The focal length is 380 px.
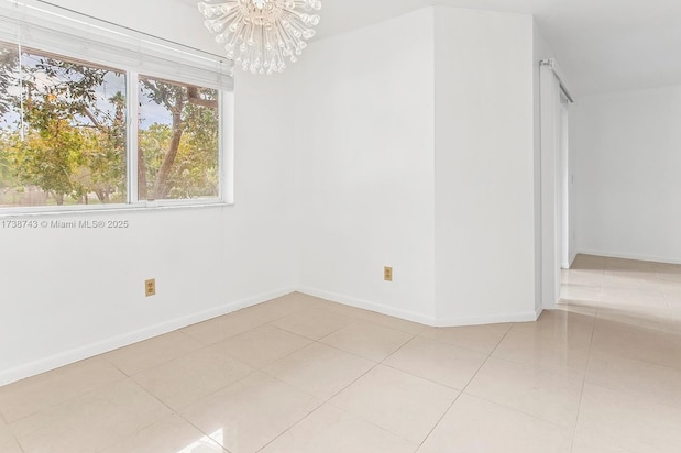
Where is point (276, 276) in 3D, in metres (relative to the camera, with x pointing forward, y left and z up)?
(3.44, 0.59, -0.46)

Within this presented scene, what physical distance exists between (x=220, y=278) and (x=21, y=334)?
1238 mm

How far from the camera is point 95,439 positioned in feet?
4.99

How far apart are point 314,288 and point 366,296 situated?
581 millimetres

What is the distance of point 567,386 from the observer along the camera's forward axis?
193 centimetres

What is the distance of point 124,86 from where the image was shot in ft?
7.91

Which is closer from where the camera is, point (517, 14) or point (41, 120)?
point (41, 120)

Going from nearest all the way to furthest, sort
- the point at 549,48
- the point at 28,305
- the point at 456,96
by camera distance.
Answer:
the point at 28,305
the point at 456,96
the point at 549,48

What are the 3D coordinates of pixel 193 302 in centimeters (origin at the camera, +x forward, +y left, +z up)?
(279, 109, -57)

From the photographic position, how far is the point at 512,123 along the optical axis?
2783 millimetres

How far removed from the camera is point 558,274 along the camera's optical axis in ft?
11.5

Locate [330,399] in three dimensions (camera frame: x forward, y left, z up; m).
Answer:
(1.81, 0.05, -0.83)

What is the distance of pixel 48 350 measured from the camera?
82.1 inches

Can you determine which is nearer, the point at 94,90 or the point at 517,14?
the point at 94,90

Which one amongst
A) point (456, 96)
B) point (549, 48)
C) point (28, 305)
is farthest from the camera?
point (549, 48)

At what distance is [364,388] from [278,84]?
259 cm

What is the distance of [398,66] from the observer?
111 inches

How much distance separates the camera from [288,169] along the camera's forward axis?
3.49 meters

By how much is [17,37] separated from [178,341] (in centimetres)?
191

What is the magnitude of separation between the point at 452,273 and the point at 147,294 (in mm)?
2135

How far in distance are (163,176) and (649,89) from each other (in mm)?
5913

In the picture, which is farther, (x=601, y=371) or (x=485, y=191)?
(x=485, y=191)

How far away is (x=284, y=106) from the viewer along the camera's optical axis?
11.1 feet
